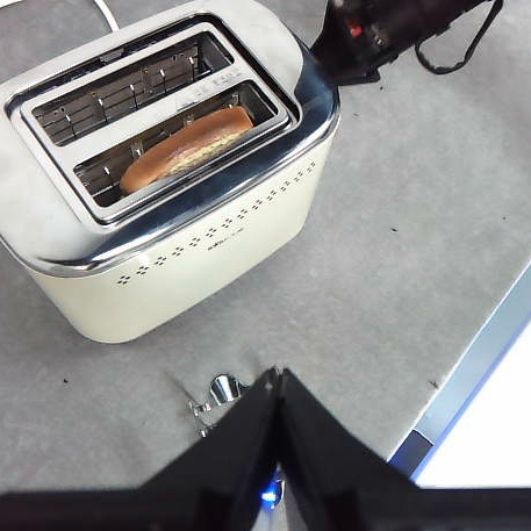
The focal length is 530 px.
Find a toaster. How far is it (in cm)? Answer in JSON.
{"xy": [44, 145], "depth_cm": 33.4}
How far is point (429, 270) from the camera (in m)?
0.535
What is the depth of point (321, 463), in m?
0.085
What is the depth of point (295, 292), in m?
0.511
